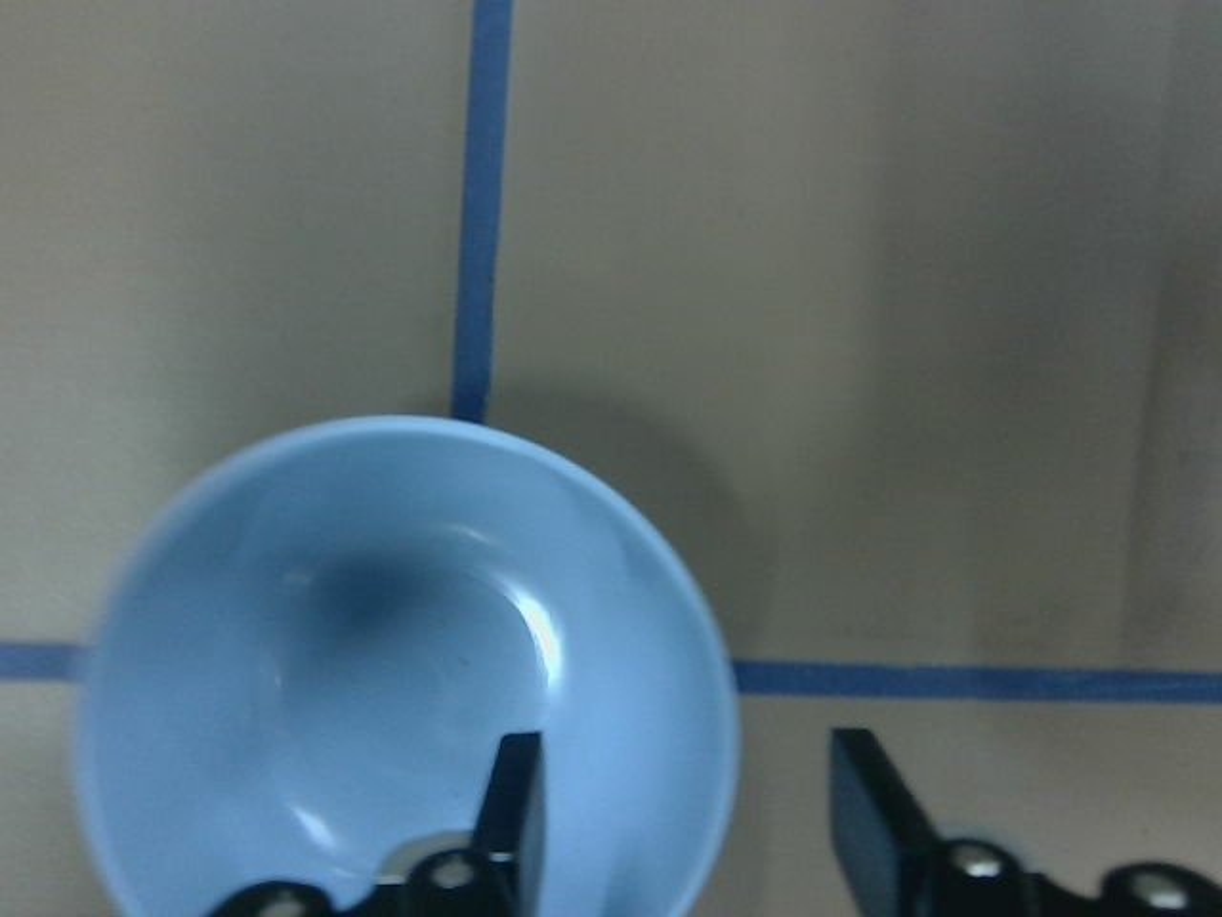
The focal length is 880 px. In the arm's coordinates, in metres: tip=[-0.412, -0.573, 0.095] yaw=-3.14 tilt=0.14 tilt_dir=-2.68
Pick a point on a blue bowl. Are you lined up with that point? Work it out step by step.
Blue bowl: pixel (375, 597)
Spot straight below the gripper: (628, 667)
Gap right in the picture: about -0.066 m
Gap up in the picture: about 0.019 m
Picture right, in the arm's axes = (cos(yaw), sin(yaw)) = (cos(-3.14), sin(-3.14)) = (-1.000, -0.002)
Picture up, in the arm's axes = (-sin(yaw), cos(yaw)) = (0.002, -1.000)
Move = gap right * picture right + gap up * picture up = -0.066 * (-1.000, -0.002) + 0.019 * (0.002, -1.000) = (0.066, -0.019) m
New position = tip + move = (-0.412, -0.573) + (0.066, -0.019) = (-0.346, -0.592) m
Distance to move = sqrt(0.066^2 + (-0.019)^2) = 0.069 m
Lined up (within 0.02 m)? 0.069 >= 0.02, so no
